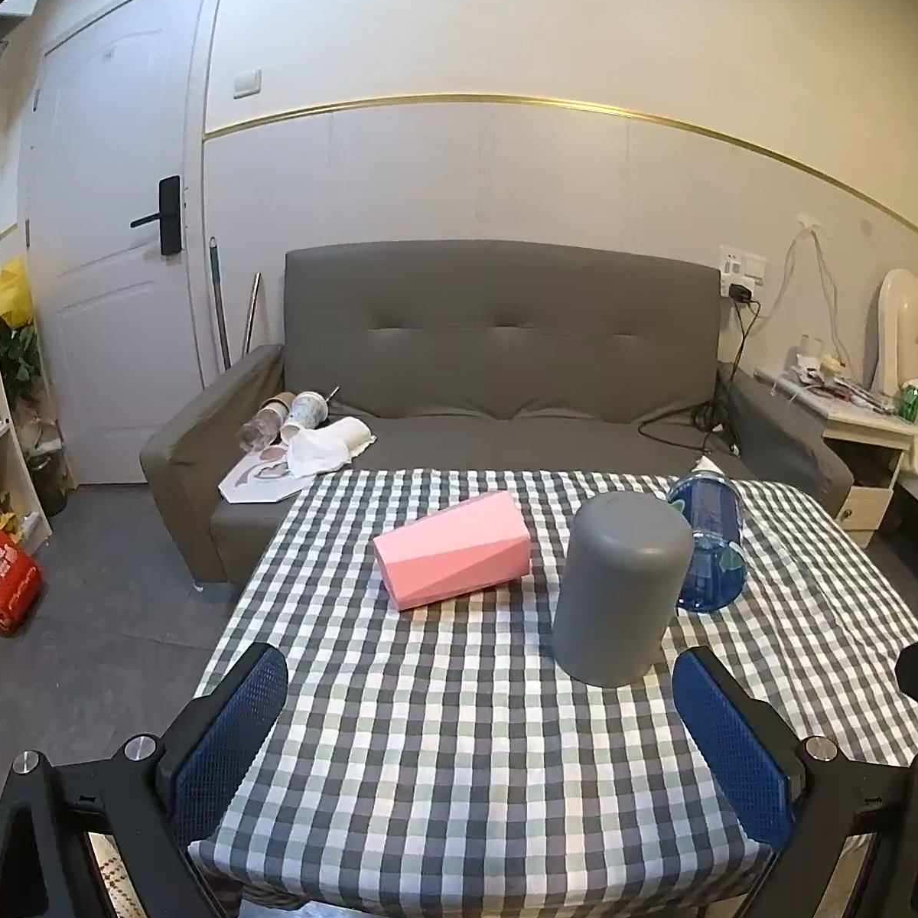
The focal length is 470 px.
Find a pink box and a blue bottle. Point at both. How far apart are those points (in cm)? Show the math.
Pink box: pixel (473, 545), depth ~ 30.1 cm
Blue bottle: pixel (707, 499), depth ~ 32.8 cm
Offset in the image plane ~ 18.0 cm
Depth offset = 32.8 - 30.1 = 2.7 cm
Total distance = sqrt(offset in the image plane**2 + depth offset**2) = sqrt(18.0**2 + 2.7**2) = 18.2 cm
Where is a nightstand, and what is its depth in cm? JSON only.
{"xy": [860, 434], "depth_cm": 94.5}
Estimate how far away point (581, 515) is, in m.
0.243
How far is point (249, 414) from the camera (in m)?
0.996
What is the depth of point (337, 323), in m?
1.085
